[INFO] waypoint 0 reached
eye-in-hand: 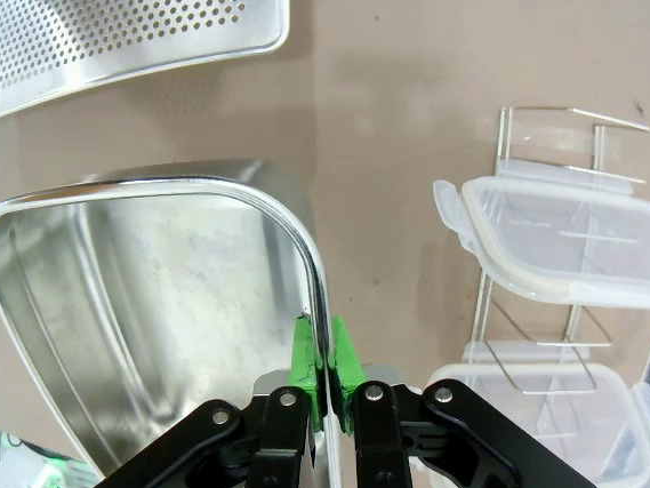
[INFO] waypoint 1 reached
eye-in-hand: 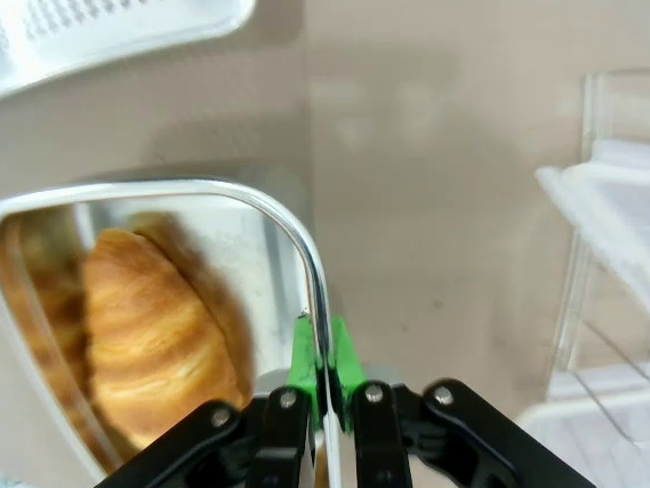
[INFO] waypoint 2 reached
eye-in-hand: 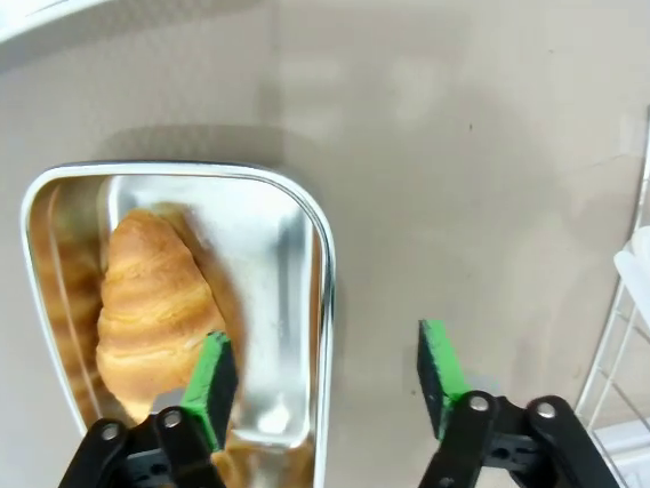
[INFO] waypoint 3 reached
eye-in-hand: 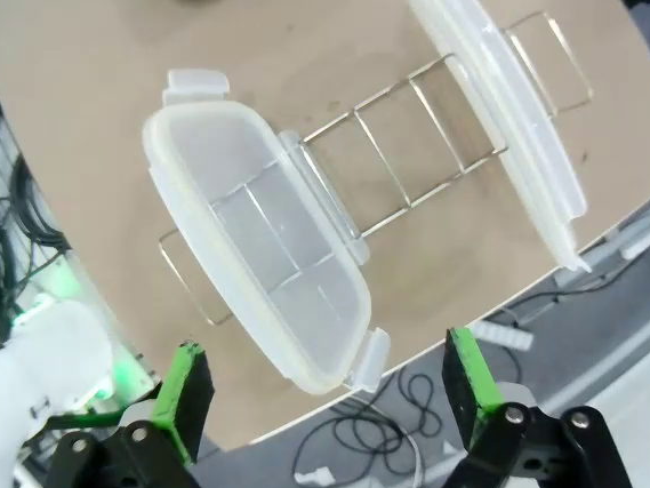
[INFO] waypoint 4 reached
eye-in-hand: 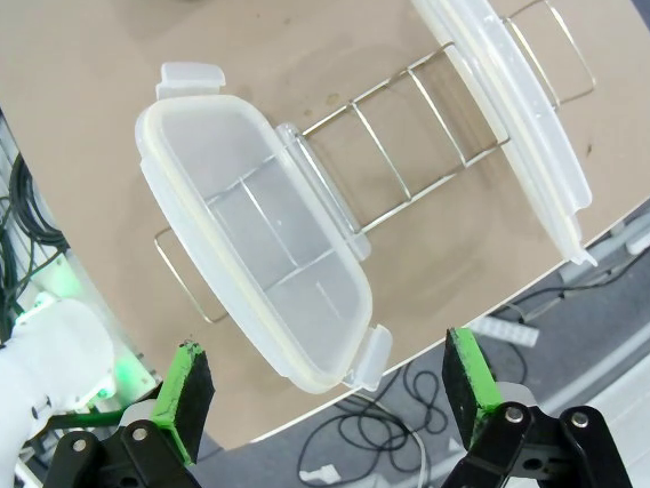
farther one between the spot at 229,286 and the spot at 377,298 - the spot at 377,298
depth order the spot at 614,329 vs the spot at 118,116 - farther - the spot at 614,329
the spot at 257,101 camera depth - 32cm
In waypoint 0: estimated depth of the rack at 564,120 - 29cm
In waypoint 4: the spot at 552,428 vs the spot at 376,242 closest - the spot at 552,428
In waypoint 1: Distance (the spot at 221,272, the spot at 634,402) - 29cm
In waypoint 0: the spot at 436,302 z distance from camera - 34cm
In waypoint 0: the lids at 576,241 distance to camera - 31cm
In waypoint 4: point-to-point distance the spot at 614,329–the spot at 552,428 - 150cm
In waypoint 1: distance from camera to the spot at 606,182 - 21cm
